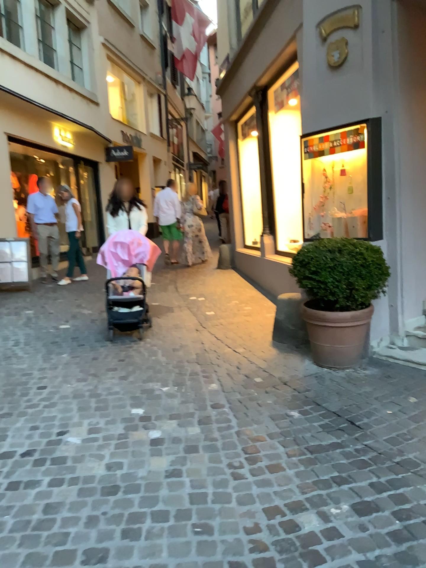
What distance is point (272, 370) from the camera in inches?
149

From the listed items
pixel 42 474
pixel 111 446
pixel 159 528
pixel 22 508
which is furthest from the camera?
pixel 111 446

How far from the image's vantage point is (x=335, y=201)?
14.1 ft

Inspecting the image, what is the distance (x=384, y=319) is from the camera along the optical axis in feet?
13.2

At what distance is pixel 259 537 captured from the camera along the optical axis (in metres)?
1.89

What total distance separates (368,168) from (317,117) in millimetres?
711

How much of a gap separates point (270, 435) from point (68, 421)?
1.27 m

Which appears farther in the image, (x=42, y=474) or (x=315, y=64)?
(x=315, y=64)

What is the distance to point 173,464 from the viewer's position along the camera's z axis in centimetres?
244

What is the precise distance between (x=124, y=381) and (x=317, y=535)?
6.88 ft

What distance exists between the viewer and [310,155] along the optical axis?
4.37m

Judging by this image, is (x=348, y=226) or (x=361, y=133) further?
(x=348, y=226)

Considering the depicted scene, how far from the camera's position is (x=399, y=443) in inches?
101

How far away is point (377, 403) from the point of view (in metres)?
3.07

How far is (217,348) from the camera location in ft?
14.5

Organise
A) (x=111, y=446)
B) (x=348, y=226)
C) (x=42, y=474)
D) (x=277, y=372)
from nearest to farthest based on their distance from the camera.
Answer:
(x=42, y=474)
(x=111, y=446)
(x=277, y=372)
(x=348, y=226)

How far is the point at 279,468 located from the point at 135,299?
281cm

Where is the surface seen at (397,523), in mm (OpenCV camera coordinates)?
(757, 1006, 1929)

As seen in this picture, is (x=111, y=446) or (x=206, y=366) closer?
(x=111, y=446)

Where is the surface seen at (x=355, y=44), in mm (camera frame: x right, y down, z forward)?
(1166, -1903, 3844)

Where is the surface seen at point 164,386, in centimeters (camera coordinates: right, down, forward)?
(-36, 81, 355)

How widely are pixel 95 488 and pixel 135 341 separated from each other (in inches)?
98.2

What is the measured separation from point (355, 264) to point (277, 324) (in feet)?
4.44
